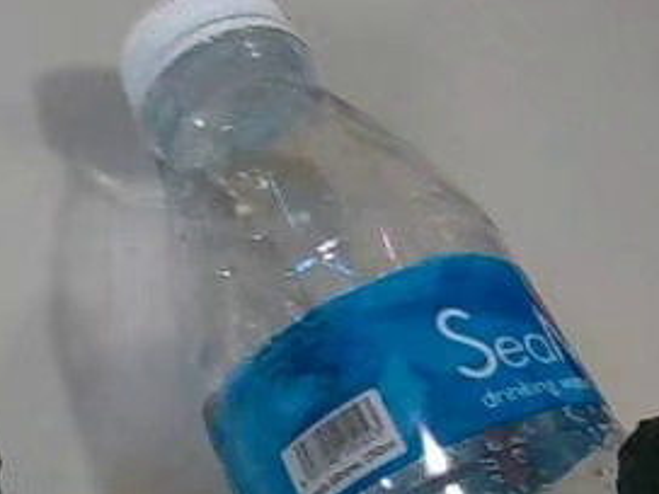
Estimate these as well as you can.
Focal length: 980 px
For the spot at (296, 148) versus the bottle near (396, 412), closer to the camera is the bottle near (396, 412).
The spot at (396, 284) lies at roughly 129 mm from the camera.
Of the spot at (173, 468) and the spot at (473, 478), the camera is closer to the spot at (473, 478).
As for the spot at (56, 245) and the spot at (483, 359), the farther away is the spot at (56, 245).
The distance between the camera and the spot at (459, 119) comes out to 242 mm.
